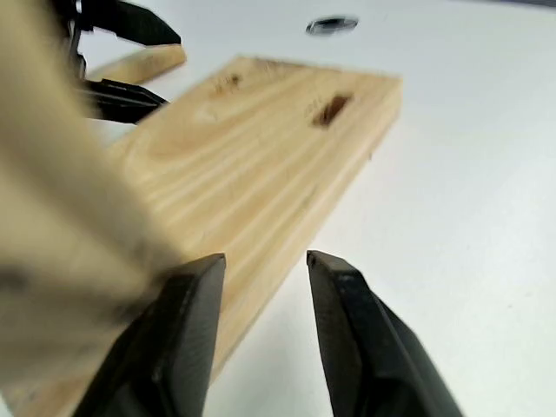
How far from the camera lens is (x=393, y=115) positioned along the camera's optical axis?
0.18 meters

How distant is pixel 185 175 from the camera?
15.1cm

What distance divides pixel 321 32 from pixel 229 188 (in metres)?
0.24

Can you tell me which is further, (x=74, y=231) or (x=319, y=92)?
(x=319, y=92)

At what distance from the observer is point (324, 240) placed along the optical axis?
141 millimetres

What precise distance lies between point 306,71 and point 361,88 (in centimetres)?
4.7

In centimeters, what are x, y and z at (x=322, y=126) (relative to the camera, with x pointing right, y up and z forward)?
(3.0, 6.4, 16.2)

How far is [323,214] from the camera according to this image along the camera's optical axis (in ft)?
0.47

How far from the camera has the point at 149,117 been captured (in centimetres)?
18.9

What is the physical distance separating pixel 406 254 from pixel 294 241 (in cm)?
5.4

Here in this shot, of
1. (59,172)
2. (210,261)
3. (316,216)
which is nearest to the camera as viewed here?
(59,172)

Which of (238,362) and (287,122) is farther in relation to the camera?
(287,122)

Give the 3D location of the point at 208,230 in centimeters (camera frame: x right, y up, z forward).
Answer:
(-3.3, -0.1, 12.9)

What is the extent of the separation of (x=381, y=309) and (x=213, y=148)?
0.14 metres

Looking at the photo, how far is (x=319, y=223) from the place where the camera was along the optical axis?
0.14m

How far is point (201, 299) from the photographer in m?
0.07

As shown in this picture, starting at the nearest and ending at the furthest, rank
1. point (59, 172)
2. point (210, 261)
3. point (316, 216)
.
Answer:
point (59, 172) → point (210, 261) → point (316, 216)

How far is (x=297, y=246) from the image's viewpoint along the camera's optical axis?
13.0cm

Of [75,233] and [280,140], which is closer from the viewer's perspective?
[75,233]

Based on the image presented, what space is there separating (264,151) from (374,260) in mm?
87

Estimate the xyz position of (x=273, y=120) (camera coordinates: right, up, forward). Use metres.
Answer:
(-0.001, 0.071, 0.171)

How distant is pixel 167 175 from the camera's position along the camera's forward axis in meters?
0.15

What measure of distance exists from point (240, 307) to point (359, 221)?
7.8 cm
